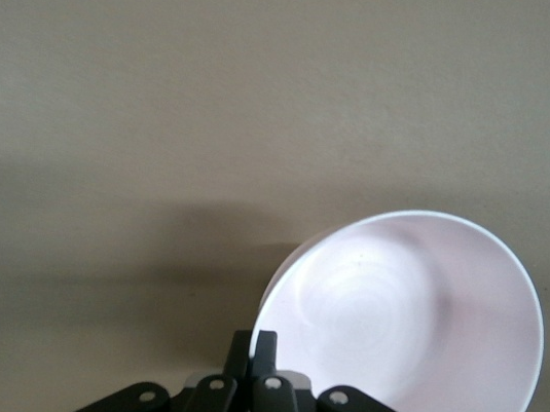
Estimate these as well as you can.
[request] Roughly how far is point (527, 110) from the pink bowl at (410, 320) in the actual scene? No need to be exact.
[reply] approx 21 cm
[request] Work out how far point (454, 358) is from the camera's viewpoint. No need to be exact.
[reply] The camera is 19 cm from point (454, 358).
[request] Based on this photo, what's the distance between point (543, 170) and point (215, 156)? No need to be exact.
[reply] Around 25 cm, point to point.
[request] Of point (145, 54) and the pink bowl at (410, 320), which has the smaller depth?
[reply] The pink bowl at (410, 320) is closer to the camera.
